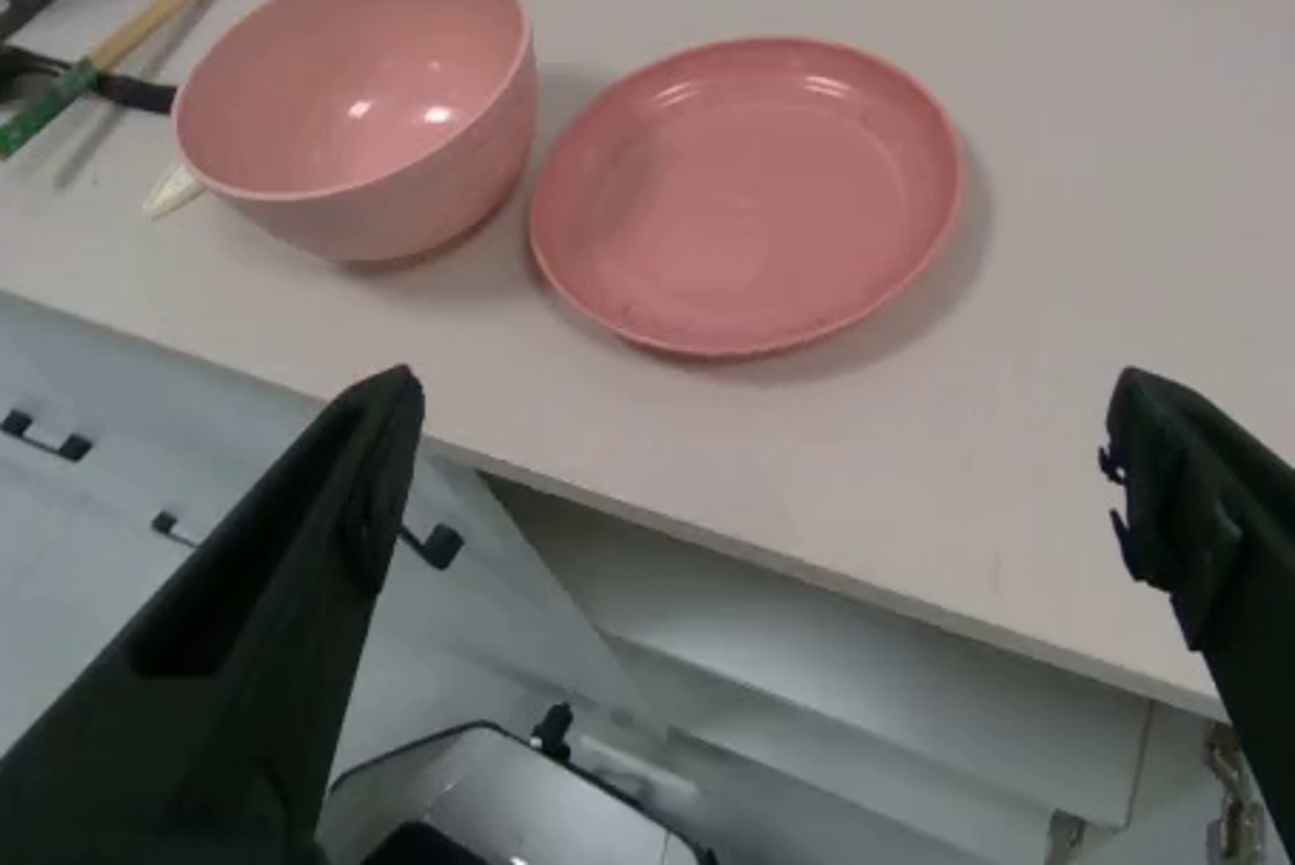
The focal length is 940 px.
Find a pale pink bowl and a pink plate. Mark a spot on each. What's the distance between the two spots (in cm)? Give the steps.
Pale pink bowl: at (355, 107), depth ≈ 42.0 cm
Pink plate: at (748, 189), depth ≈ 38.6 cm
Offset across the image ≈ 18.1 cm
Depth offset = 42.0 - 38.6 = 3.4 cm
Total distance = √(offset across the image² + depth offset²) = √(18.1² + 3.4²) = 18.4 cm
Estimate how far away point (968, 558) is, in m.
0.287
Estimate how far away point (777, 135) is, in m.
0.396
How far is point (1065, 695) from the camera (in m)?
0.595
